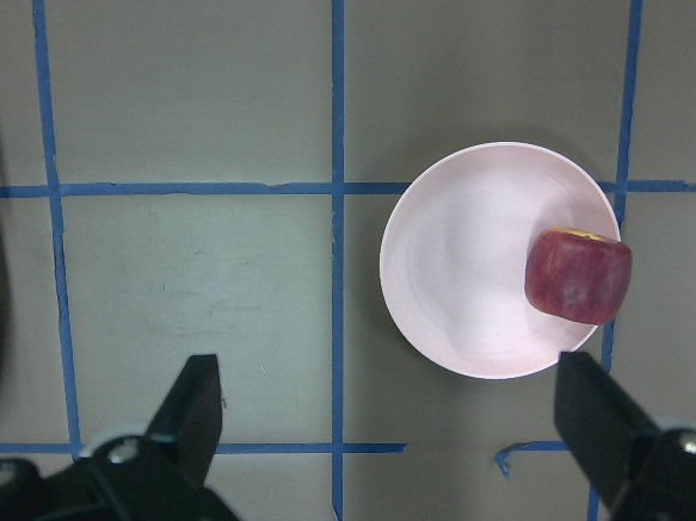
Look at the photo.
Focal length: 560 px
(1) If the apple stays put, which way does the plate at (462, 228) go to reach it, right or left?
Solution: Right.
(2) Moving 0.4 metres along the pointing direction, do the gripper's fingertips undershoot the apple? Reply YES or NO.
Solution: NO.
